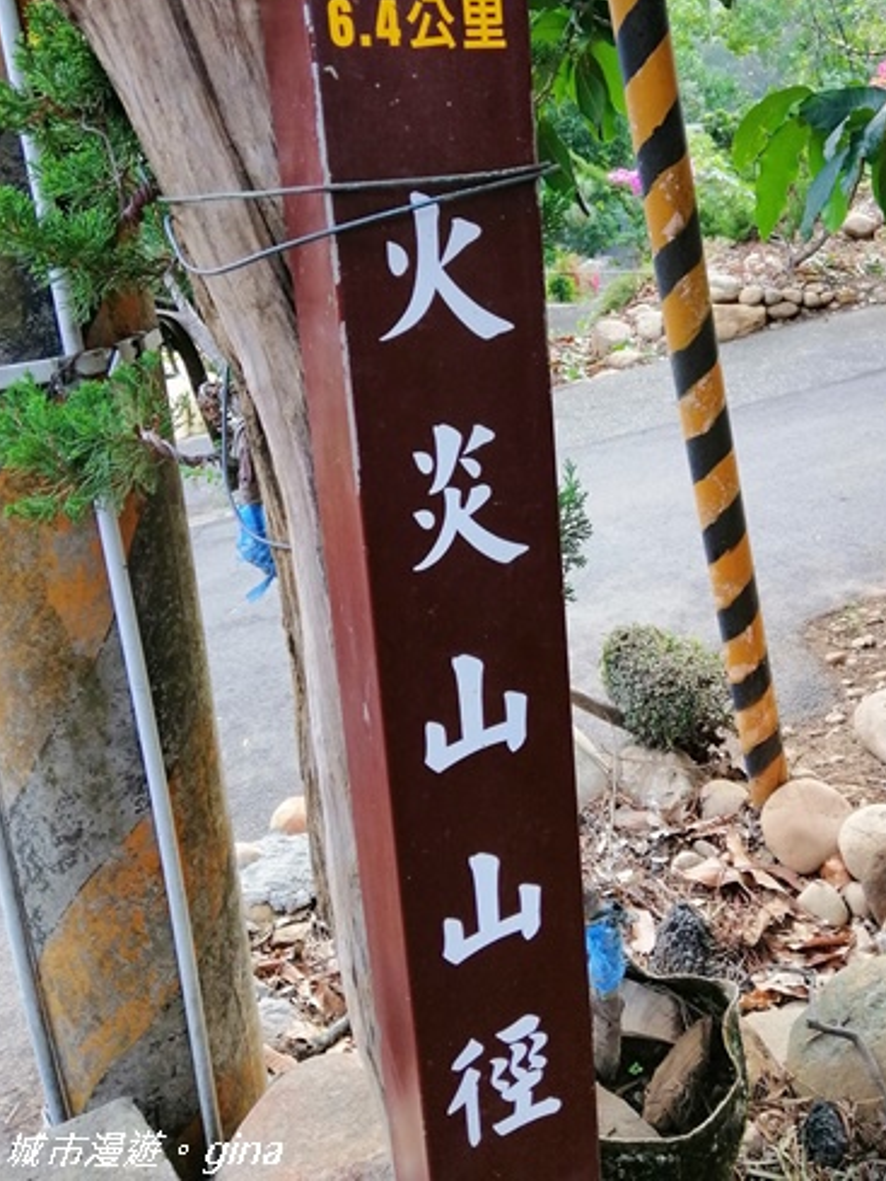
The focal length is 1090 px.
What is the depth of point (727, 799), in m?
2.425
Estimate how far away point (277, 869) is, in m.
2.225
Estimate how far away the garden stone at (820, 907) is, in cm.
210.1
